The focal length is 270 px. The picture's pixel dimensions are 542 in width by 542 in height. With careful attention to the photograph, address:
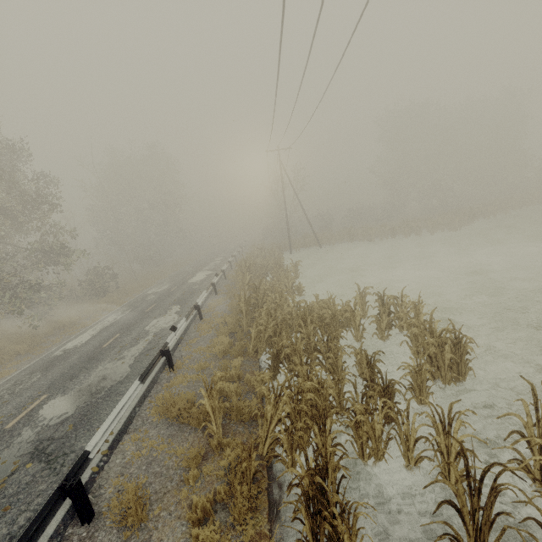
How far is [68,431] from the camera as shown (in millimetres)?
7254

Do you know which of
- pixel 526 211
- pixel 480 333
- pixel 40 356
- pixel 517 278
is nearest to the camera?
pixel 480 333

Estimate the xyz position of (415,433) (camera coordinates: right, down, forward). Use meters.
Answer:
(2.57, 2.88, 4.82)

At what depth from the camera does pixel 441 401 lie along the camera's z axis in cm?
669

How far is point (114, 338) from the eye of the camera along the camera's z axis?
45.2 ft

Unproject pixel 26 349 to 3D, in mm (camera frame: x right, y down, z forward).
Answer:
(-13566, 4349, 15047)

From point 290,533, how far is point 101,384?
7999 mm

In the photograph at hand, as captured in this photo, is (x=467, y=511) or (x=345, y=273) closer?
(x=467, y=511)

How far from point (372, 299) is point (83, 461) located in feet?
43.1

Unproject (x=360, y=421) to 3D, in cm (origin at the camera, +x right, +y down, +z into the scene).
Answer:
(171, 287, 518)

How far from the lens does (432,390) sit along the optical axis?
7.12 metres

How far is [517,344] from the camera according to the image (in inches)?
329

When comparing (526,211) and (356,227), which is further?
(356,227)

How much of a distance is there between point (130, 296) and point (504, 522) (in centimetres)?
2703

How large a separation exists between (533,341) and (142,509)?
1119 cm

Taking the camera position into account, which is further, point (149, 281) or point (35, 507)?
point (149, 281)

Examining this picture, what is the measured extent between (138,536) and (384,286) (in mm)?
15121

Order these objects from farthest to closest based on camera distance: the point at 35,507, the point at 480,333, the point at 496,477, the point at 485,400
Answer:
1. the point at 480,333
2. the point at 485,400
3. the point at 35,507
4. the point at 496,477

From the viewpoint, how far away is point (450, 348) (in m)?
6.75

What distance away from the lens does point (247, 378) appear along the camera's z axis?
8.34 m

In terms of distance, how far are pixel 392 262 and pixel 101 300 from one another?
25.6 metres
